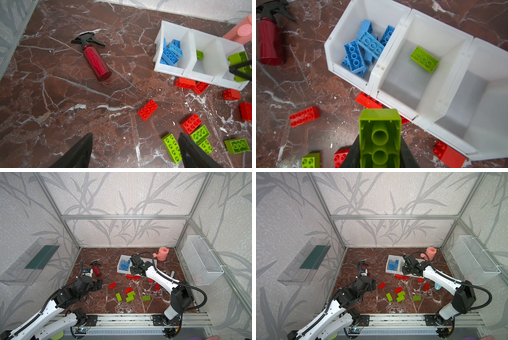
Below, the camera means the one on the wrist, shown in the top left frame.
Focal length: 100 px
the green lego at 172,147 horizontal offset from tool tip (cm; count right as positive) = +10.7
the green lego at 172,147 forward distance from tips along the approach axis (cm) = 10.5
